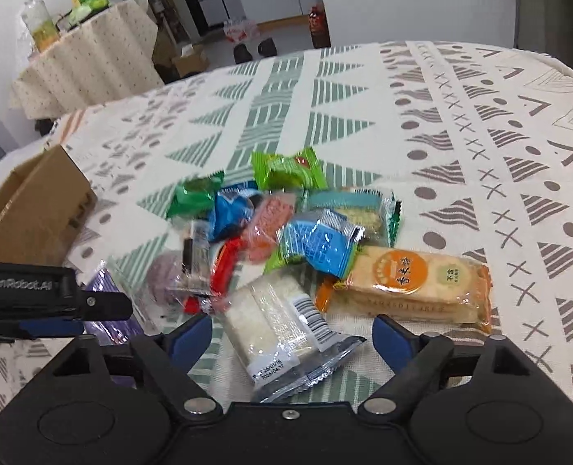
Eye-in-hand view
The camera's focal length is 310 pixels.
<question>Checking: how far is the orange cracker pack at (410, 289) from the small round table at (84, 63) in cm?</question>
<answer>about 99.2 cm</answer>
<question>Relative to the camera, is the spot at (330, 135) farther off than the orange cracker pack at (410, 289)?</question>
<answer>yes</answer>
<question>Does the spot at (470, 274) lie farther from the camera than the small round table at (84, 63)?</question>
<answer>no</answer>
